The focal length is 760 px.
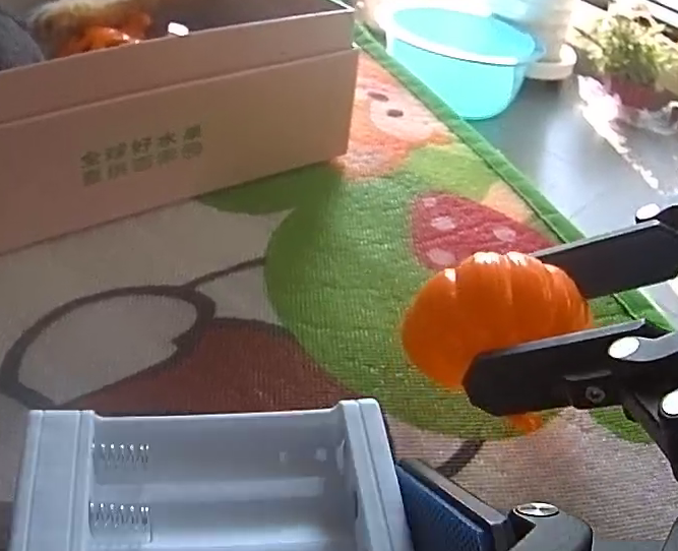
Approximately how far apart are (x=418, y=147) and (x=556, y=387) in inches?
7.69

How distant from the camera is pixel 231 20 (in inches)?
14.16

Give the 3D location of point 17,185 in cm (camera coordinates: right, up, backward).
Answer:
(-10.7, 3.1, -23.9)

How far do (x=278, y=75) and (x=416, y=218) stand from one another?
78mm

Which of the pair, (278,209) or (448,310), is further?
(278,209)

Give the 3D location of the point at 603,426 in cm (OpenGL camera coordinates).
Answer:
(8.5, -4.6, -22.8)

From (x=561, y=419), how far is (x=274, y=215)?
0.134 meters

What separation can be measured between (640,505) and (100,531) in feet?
0.510

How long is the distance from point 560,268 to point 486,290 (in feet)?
0.141

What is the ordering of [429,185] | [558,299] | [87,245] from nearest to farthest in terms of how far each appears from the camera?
[558,299] < [87,245] < [429,185]

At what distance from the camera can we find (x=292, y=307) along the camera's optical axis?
0.253 meters

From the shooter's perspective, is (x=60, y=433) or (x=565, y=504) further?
(x=565, y=504)

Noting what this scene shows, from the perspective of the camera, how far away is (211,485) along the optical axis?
0.140 meters

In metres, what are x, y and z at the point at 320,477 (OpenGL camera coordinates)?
(-0.003, -0.038, -0.143)

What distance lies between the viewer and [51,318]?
232 millimetres

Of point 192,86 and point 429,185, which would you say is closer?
point 192,86

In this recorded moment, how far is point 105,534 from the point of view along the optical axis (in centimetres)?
12.6

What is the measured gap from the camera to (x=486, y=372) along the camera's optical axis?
0.189 m

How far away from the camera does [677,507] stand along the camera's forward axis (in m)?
0.204

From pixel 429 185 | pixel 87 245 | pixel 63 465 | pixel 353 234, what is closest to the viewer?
pixel 63 465

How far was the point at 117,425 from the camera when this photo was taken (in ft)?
0.461

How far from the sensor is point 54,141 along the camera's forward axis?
0.239 m

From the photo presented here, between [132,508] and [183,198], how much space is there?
0.175 m
